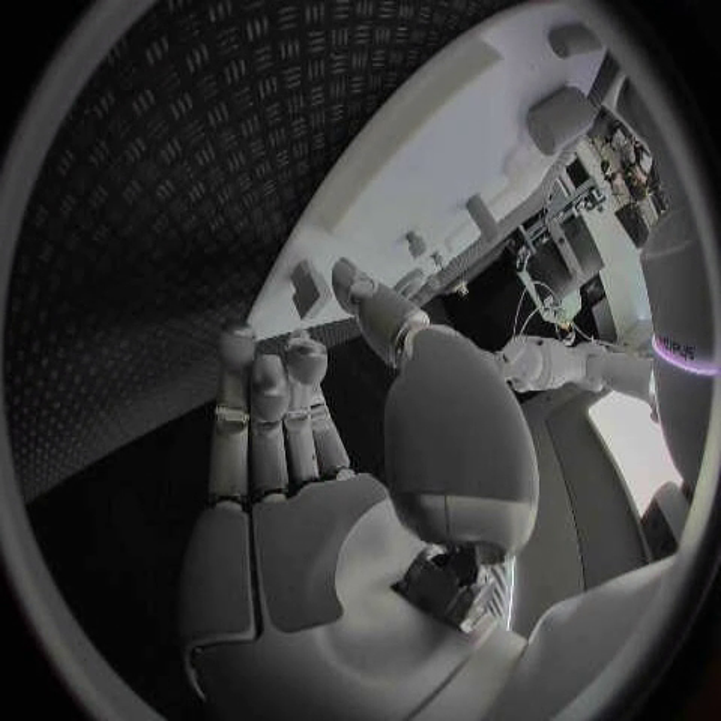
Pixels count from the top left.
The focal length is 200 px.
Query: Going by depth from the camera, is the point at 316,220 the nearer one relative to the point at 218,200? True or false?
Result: false
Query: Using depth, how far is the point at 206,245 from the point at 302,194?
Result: 47 mm
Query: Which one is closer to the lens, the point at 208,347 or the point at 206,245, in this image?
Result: the point at 206,245
